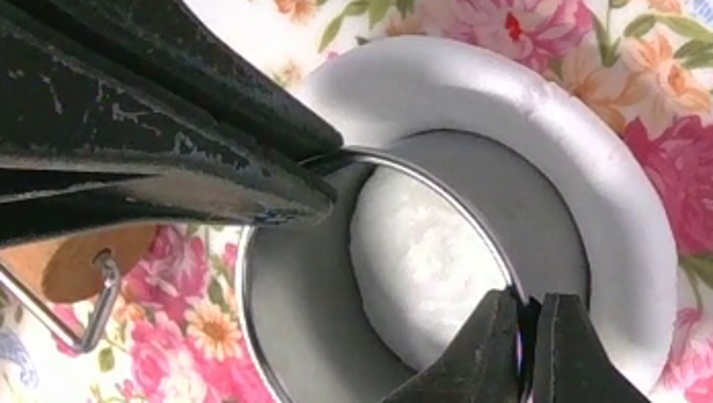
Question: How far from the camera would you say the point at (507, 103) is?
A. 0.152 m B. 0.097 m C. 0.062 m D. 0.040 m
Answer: A

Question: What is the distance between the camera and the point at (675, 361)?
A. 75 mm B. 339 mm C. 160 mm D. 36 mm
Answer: C

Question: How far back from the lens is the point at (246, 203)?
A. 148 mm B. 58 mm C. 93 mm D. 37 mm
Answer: A

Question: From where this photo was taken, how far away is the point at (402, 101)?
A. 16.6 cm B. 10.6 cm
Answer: A

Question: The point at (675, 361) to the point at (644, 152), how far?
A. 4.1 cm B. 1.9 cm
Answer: A

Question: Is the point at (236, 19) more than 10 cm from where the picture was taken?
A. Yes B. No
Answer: A

